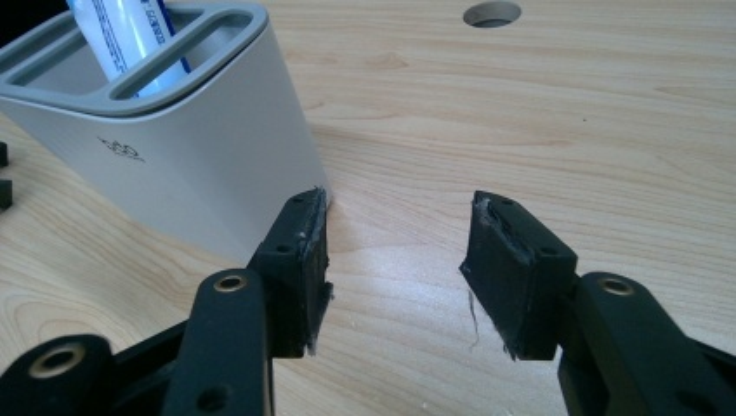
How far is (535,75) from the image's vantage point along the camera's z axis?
269mm

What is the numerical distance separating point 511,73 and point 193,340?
28.2cm

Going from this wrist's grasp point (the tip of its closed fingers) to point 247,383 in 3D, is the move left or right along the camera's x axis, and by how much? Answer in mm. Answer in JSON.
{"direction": "left", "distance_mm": 25}

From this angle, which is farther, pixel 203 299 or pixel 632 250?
pixel 632 250

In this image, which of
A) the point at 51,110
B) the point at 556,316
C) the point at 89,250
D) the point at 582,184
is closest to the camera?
the point at 556,316

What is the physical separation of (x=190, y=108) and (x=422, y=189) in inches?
5.38

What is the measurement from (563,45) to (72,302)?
0.377 meters

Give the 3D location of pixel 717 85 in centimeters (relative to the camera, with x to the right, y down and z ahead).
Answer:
(21.3, -7.4, 22.8)

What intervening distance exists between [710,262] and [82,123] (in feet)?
0.870

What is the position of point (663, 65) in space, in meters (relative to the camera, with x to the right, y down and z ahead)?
(0.198, -0.095, 0.249)

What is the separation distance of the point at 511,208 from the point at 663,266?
12.9 cm

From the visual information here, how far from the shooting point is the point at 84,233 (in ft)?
0.868

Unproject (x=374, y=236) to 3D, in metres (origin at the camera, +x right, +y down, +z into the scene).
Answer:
(0.004, 0.016, 0.211)

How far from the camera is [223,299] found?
66 millimetres

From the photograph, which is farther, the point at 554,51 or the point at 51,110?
the point at 554,51

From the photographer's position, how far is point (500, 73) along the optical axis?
0.914 ft

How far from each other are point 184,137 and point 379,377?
4.92 inches

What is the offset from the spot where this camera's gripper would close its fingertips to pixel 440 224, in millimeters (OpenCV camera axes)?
(31, 3, 95)

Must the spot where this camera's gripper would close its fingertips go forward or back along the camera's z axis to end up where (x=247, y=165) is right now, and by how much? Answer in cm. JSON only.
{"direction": "forward", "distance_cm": 4.5}

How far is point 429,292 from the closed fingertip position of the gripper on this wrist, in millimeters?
82

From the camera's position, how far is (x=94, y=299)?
0.224 metres

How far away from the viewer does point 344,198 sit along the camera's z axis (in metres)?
0.232

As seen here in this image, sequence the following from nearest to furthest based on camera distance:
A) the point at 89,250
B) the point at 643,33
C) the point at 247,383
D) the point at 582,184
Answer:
1. the point at 247,383
2. the point at 582,184
3. the point at 89,250
4. the point at 643,33

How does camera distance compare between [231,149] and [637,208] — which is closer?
[231,149]

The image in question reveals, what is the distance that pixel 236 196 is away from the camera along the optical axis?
16.1 cm

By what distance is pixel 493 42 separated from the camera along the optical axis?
1.001 feet

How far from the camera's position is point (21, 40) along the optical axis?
19.4 centimetres
